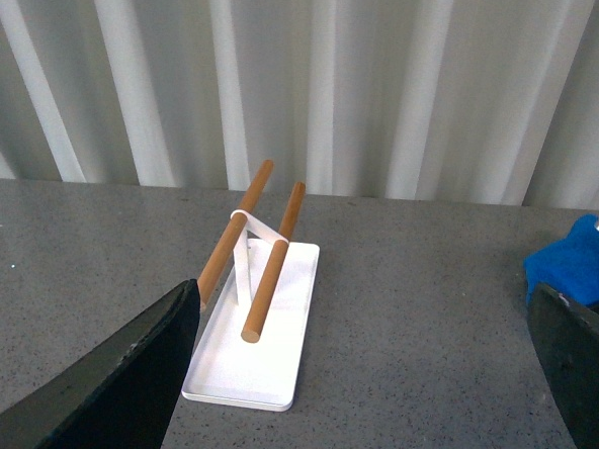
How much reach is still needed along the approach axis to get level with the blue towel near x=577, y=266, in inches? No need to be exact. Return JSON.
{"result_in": 10}
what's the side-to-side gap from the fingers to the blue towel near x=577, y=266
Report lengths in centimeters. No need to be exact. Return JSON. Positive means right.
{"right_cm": 26}
